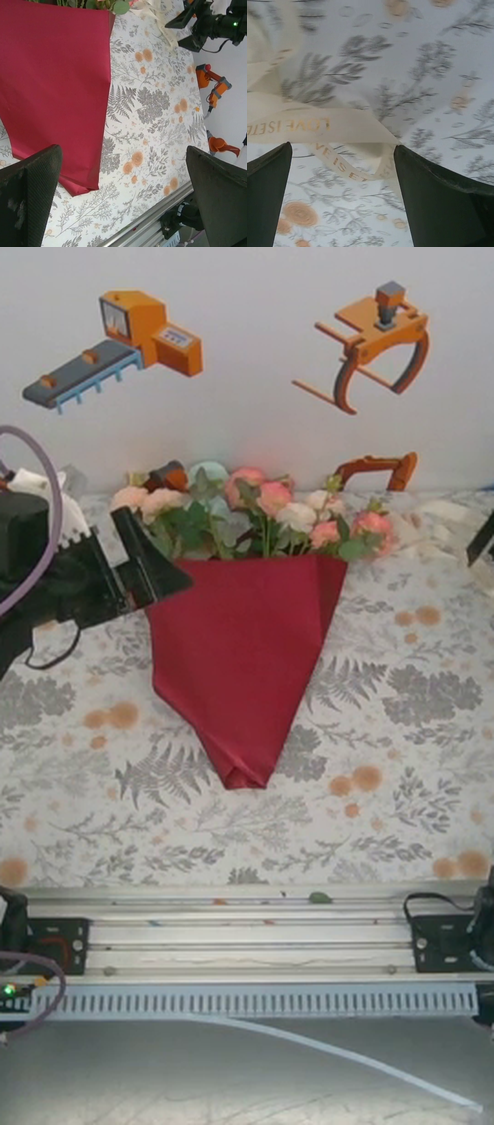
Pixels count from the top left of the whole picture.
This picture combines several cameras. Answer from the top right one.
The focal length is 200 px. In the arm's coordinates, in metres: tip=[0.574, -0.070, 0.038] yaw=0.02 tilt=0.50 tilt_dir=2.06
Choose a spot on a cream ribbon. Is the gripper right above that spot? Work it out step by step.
Cream ribbon: at (297, 123)
Where the gripper would land: (346, 141)
Gap right in the image ≈ -0.039 m
Gap up in the image ≈ 0.012 m
Image right, in the arm's axes = (cos(yaw), sin(yaw)) = (cos(0.02), sin(0.02)) = (1.000, 0.020)
Image up, in the arm's axes = (-sin(yaw), cos(yaw)) = (-0.020, 1.000)
Move = gap right × image right + gap up × image up = -0.039 × (1.000, 0.020) + 0.012 × (-0.020, 1.000) = (-0.039, 0.011) m
Goal = tip + move = (0.574, -0.070) + (-0.039, 0.011) = (0.535, -0.059) m
Length of the move = √((-0.039)² + 0.011²) = 0.041 m
Lined up (within 0.02 m)? 0.041 ≥ 0.02, so no
